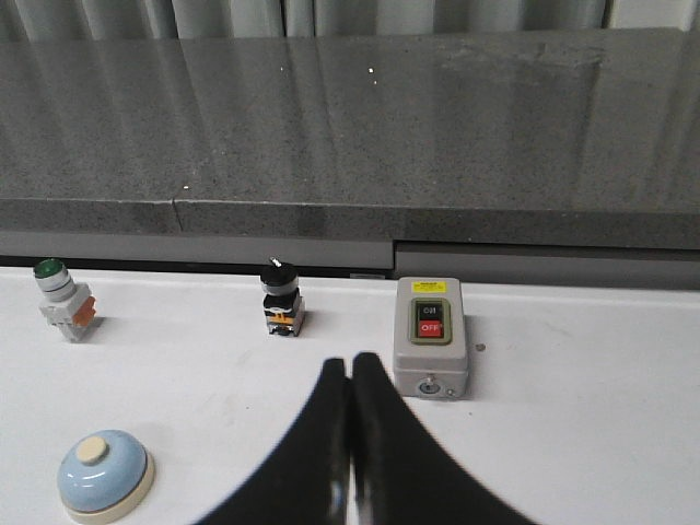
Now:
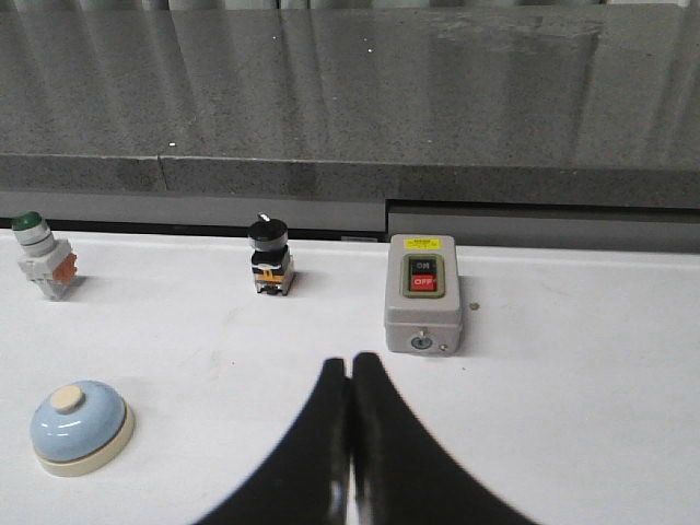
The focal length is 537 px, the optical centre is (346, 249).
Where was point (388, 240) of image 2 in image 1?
[396, 278]
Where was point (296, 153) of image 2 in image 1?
[306, 196]
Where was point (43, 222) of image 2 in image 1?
[64, 269]
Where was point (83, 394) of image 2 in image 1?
[107, 445]
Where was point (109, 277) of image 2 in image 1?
[126, 317]
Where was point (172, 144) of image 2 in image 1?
[186, 187]
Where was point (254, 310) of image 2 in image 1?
[267, 351]
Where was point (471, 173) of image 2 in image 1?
[476, 216]
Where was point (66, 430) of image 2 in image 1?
[91, 481]
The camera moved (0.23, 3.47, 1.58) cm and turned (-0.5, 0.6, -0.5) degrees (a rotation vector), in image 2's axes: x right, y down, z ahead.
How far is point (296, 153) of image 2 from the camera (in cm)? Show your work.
Match in image 1: (306, 196)
Lens distortion: small
Corrected for the turn = (306, 196) rotated by (0.5, -0.6, 0.5) degrees = (301, 191)
Parallax in y = 191 − 153 = 38 px
Pixels from centre = 191 − 249 = -58 px
Depth = (focal length × move down − pixels from centre × move ahead) ÷ parallax = (537 × 3.47 − (-58) × 1.58) ÷ 38 = (1863.39 − (-91.64)) ÷ 38 = 1955.03 ÷ 38 = 51.4 cm
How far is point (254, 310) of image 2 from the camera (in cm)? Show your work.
Match in image 1: (267, 351)
Lens distortion: small
Corrected for the turn = (267, 351) rotated by (0.5, -0.6, 0.5) degrees = (261, 346)
Parallax in y = 346 − 310 = 36 px
Pixels from centre = 346 − 249 = 97 px
Depth = (focal length × move down − pixels from centre × move ahead) ÷ parallax = (537 × 3.47 − 97 × 1.58) ÷ 36 = (1863.39 − 153.26) ÷ 36 = 1710.13 ÷ 36 = 47.5 cm
